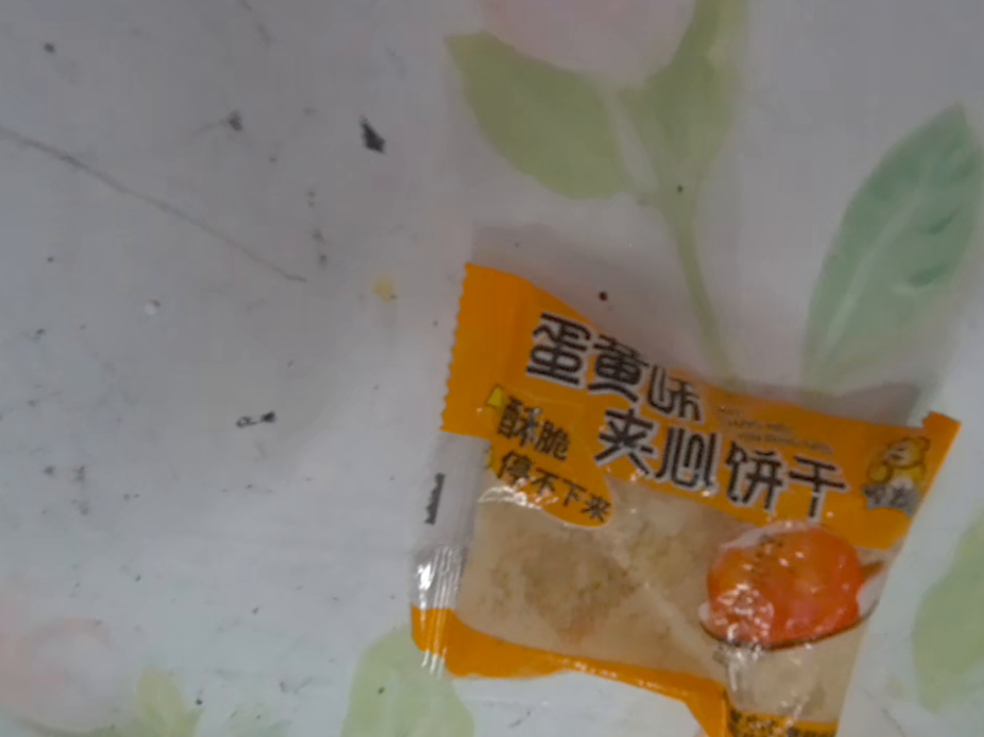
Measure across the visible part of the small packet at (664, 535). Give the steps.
Actual span: about 8.9 cm
Endpoints: (436, 461), (873, 604)
Span in the image = sqrt((873 - 436)^2 + (604 - 461)^2) = 460 px
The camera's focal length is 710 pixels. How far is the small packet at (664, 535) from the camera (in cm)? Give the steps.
Distance = focal length * actual span / span in the image = 710 * 8.9 / 460 = 13.7 cm
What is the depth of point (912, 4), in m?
0.130
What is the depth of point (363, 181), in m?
0.139
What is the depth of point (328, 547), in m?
0.159
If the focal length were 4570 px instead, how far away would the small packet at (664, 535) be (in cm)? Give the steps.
Distance = focal length * actual span / span in the image = 4570 * 8.9 / 460 = 88.4 cm
